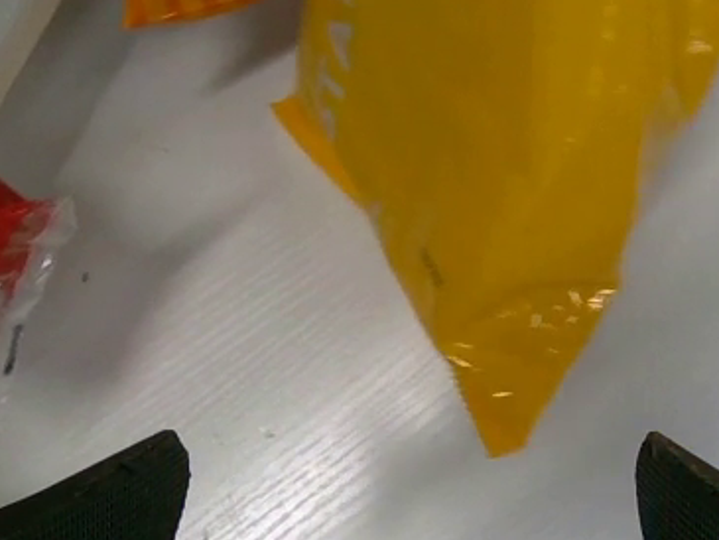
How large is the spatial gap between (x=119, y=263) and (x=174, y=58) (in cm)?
8.9

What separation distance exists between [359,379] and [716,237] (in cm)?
15.3

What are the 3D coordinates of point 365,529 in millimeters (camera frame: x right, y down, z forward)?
(2, 103, 299)

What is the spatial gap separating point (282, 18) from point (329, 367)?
0.148m

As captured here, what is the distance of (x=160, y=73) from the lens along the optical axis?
345mm

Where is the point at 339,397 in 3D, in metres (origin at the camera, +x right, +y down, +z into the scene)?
(-0.008, 0.051, 0.310)

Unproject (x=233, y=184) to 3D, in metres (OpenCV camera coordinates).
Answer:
(-0.051, -0.034, 0.332)

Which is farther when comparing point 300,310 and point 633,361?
point 300,310

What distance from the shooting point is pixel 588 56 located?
5.75 inches

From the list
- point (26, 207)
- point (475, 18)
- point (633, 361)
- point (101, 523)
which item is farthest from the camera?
point (633, 361)

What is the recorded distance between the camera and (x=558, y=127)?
0.498 ft

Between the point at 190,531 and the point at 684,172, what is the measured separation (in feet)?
0.807

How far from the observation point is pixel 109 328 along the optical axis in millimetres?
329

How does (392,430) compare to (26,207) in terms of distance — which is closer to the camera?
(26,207)

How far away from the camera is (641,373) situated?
0.294 metres

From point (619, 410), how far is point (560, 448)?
0.091 ft

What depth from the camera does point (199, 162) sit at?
33.6 centimetres

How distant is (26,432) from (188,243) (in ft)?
0.336

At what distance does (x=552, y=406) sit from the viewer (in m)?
0.297

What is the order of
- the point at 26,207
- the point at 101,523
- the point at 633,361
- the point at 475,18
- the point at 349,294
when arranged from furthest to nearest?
the point at 349,294 > the point at 633,361 > the point at 26,207 > the point at 475,18 > the point at 101,523

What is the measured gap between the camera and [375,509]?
30.0 cm

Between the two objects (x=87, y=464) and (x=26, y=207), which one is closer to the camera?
(x=26, y=207)

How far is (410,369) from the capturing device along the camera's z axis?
1.011 ft
